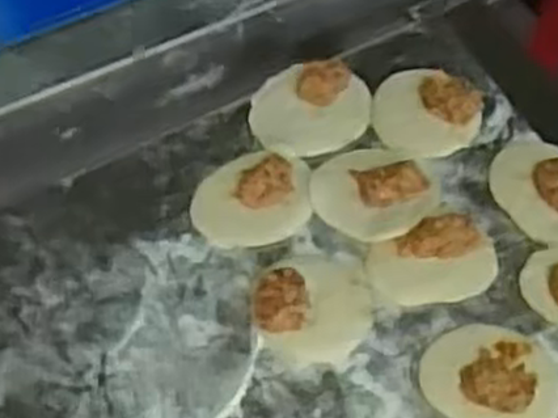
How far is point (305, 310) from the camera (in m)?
0.699
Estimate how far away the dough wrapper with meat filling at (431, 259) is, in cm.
73.0
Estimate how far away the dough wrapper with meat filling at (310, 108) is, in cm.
80.8
